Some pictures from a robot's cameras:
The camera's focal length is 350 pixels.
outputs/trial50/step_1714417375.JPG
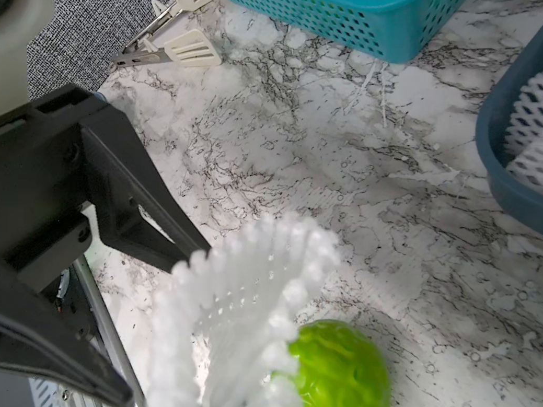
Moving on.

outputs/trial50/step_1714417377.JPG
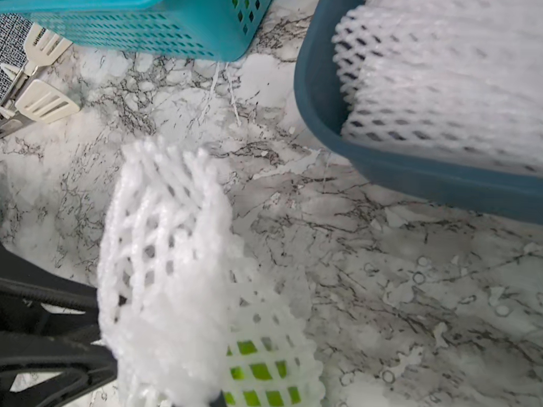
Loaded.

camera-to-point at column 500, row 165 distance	14.7 centimeters
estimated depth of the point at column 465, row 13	16.1 centimeters
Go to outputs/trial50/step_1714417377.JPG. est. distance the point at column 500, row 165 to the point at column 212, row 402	13.0 centimeters
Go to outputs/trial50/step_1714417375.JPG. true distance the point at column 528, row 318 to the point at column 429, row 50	22.9 centimeters
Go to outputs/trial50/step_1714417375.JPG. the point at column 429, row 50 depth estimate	36.5 centimeters
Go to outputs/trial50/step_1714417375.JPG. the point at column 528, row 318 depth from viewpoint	26.0 centimeters
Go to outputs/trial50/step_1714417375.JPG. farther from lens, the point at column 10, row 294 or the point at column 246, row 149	The point at column 246, row 149
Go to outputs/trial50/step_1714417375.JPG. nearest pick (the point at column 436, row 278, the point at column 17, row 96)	The point at column 17, row 96
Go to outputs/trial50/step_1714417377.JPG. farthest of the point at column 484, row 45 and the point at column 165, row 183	The point at column 484, row 45
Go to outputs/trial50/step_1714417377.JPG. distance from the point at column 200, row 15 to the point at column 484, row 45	17.0 centimeters
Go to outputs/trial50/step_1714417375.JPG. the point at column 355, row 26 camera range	33.8 centimeters
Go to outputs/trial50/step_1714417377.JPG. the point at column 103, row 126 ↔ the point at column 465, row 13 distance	33.4 centimeters
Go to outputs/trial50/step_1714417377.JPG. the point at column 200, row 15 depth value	23.9 centimeters
